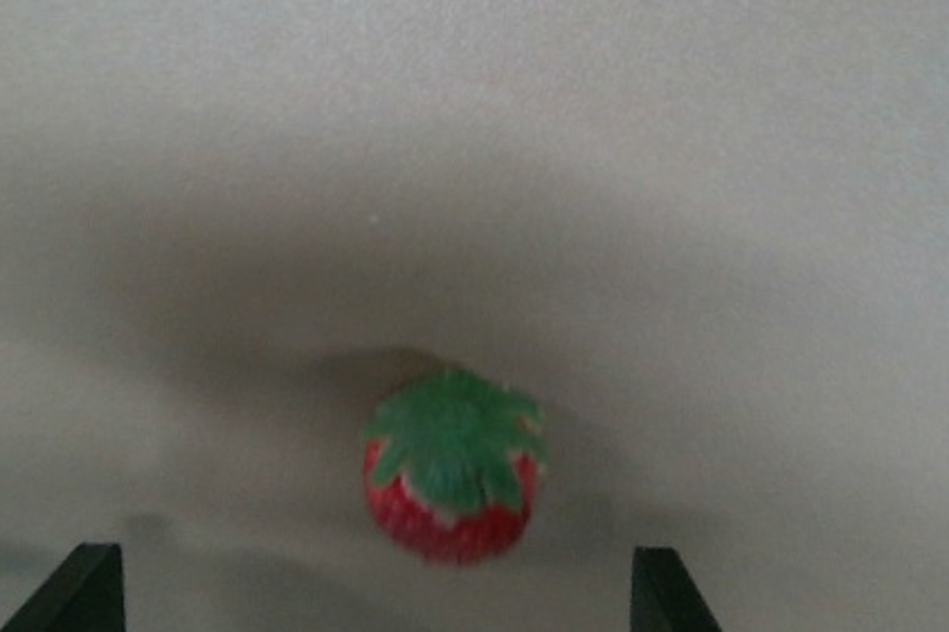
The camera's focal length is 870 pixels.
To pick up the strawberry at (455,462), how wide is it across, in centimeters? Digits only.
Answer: 2.9
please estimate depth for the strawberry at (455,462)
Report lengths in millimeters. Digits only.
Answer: 140
